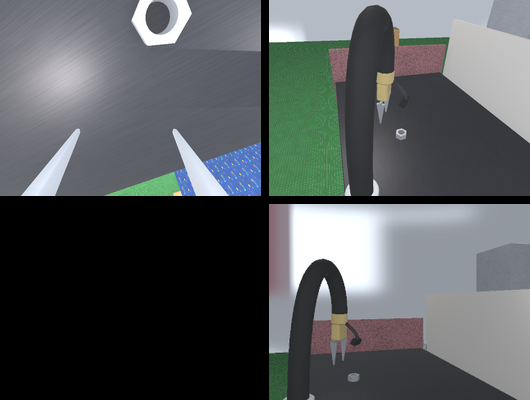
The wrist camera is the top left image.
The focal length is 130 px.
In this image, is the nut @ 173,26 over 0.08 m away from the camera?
yep
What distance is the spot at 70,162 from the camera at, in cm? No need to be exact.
20 cm
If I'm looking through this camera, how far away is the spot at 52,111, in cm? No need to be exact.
16 cm
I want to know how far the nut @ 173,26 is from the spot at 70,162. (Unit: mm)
226 mm
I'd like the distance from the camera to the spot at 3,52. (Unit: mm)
122 mm
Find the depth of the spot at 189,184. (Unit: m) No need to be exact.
1.18 m
